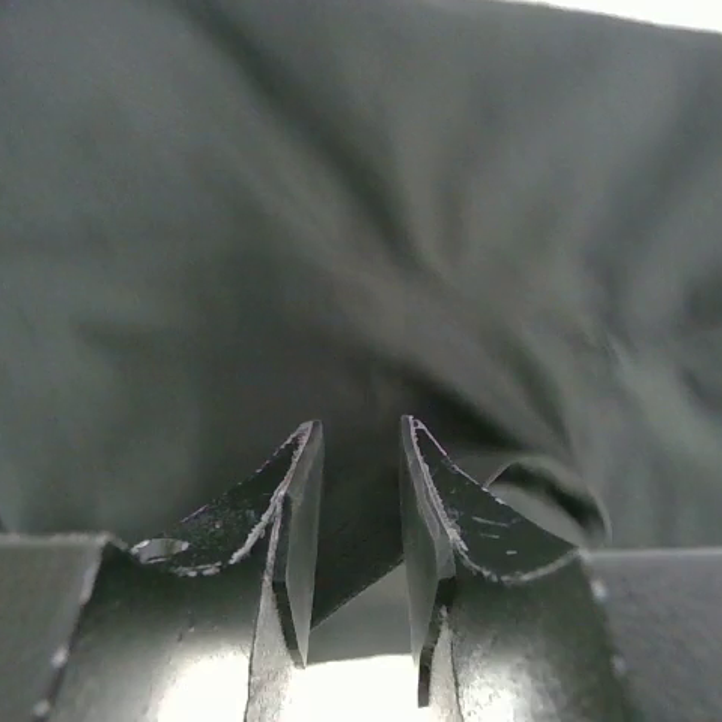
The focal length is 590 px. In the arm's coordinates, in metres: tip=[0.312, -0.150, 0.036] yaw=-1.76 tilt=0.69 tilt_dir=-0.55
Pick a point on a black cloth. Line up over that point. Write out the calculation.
Black cloth: pixel (181, 229)
Where the gripper would land: (341, 414)
Gap right in the picture: about -0.039 m
Gap up in the picture: about 0.051 m
Picture right, in the arm's axes = (cos(yaw), sin(yaw)) = (cos(-1.76), sin(-1.76)) = (-0.188, -0.982)
Picture up, in the arm's axes = (-sin(yaw), cos(yaw)) = (0.982, -0.188)
Move = gap right * picture right + gap up * picture up = -0.039 * (-0.188, -0.982) + 0.051 * (0.982, -0.188) = (0.057, 0.029) m
Target = tip + move = (0.312, -0.150) + (0.057, 0.029) = (0.369, -0.121) m
Length of the move = sqrt(0.057^2 + 0.029^2) = 0.064 m
Already lined up (within 0.02 m)? 0.064 >= 0.02, so no
